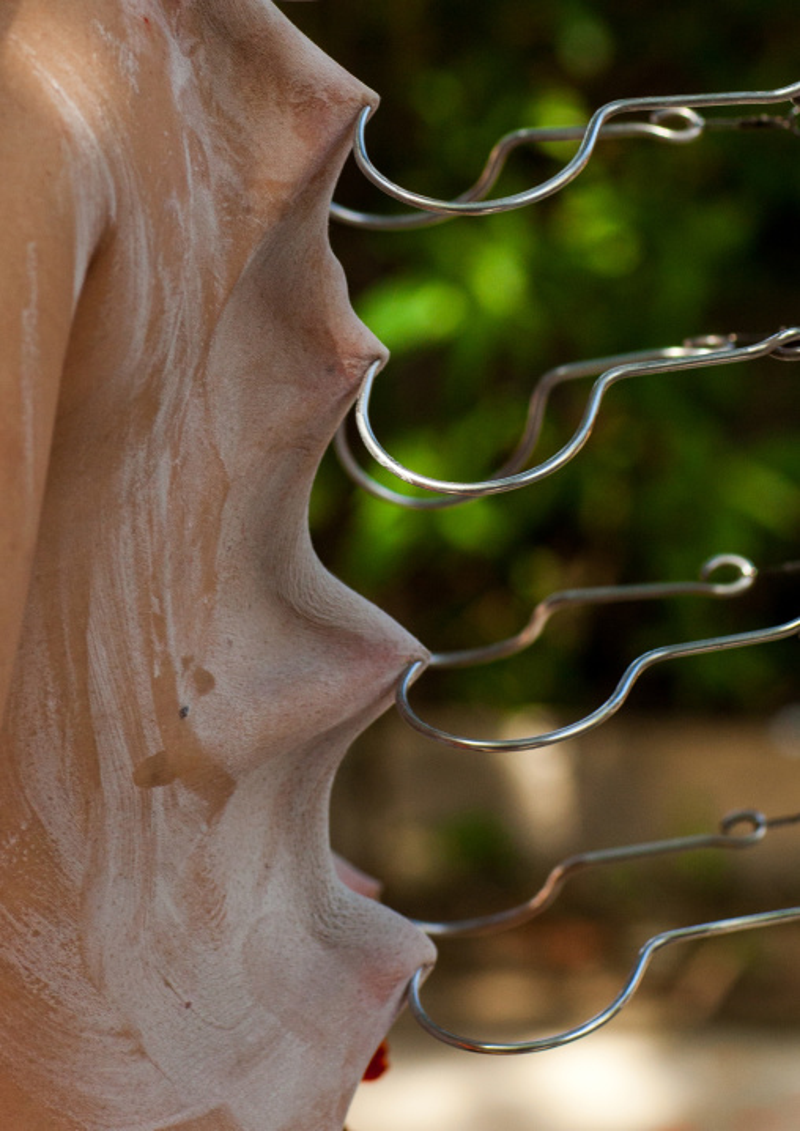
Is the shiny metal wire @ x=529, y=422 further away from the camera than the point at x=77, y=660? Yes
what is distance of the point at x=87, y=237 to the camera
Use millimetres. Depth: 357 millimetres.
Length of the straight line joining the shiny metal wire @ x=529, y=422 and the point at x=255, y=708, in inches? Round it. 6 inches or so.
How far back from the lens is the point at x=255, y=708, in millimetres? Looks like 394 millimetres.
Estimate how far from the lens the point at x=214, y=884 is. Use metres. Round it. Looks like 0.40 metres.
